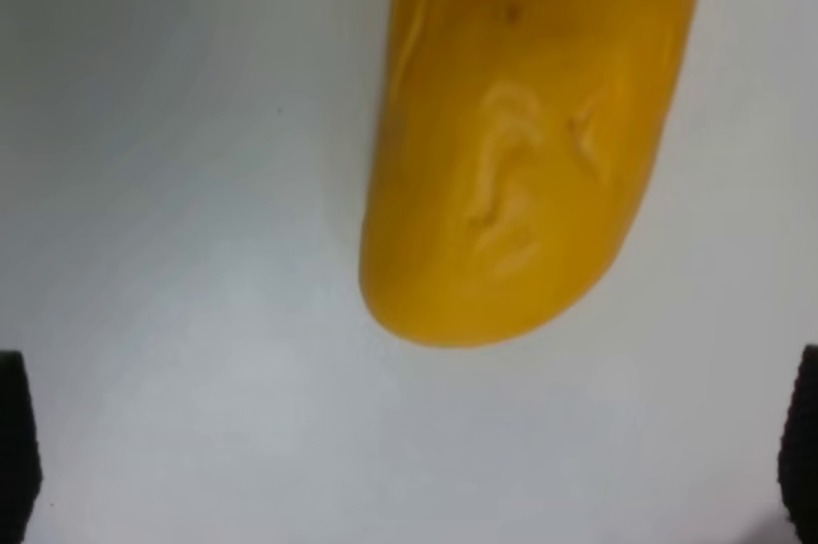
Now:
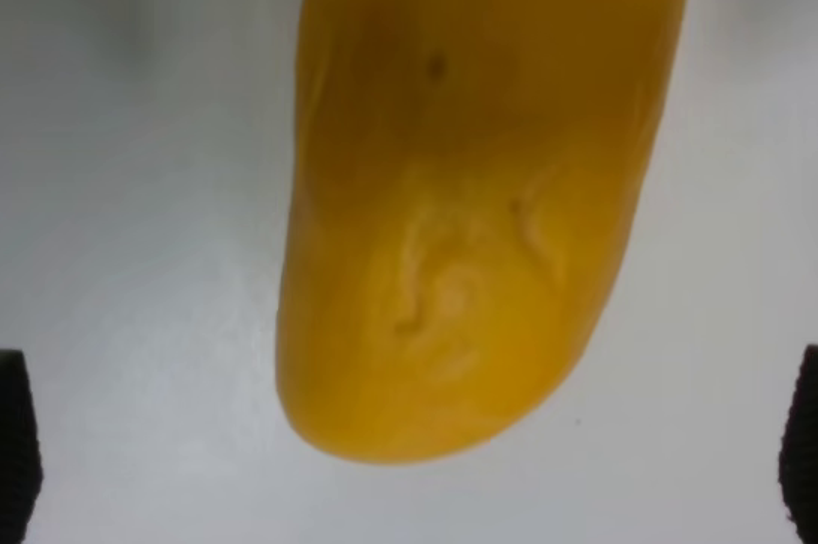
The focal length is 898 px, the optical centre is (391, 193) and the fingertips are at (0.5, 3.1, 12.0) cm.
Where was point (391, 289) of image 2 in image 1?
[469, 190]
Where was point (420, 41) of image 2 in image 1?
out of view
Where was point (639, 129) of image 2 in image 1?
[668, 67]
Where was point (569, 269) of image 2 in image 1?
[612, 177]
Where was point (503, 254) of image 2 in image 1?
[561, 162]
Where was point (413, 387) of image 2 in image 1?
[487, 271]
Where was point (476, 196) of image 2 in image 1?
[540, 115]
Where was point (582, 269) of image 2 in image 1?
[624, 179]
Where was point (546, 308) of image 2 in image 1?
[595, 208]
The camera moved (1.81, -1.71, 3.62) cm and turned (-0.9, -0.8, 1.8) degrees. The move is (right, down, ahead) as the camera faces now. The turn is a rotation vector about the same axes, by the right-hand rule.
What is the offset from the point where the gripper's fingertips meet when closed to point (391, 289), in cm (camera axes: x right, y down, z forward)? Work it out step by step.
Same point in image 1: (469, 190)
Lens distortion: small
Without the rotation = (469, 190) rotated by (0.9, 0.8, -1.8) degrees = (481, 173)
Disparity in y = 173 - 289 = -116 px
Pixels from centre = 173 - 193 = -20 px
Depth = (focal length · move down - pixels from centre · move ahead) / disparity = (898 · (-1.71) - (-20) · 3.62) / (-116) = (-1535.58 - (-72.4)) / (-116) = -1463.18 / (-116) = 12.6 cm
Right of the camera = (x - centre x) · depth / focal length = (391 - 391) · 12.6 / 898 = 0.0 cm
Down from the camera = (y - centre y) · depth / focal length = (289 - 193) · 12.6 / 898 = 1.3 cm
Offset = (right, down, depth) - fingertips = (0.0, 1.3, 12.6) - (0.5, 3.1, 12.0) = (-0.5, -1.8, 0.6) cm
Is that point where the fingertips would close? maybe
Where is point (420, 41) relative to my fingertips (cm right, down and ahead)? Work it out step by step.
Same point in image 1: out of view, so can't triangulate
Depth ≈ 11.4 cm
Right of the camera = (x - centre x) · depth / focal length = (420 - 391) · 11.4 / 898 = 0.4 cm
Down from the camera = (y - centre y) · depth / focal length = (41 - 193) · 11.4 / 898 = -1.9 cm
Offset = (right, down, depth) - fingertips = (0.4, -1.9, 11.4) - (0.5, 3.1, 12.0) = (-0.1, -5.0, -0.6) cm
Is that point where the fingertips would close? no
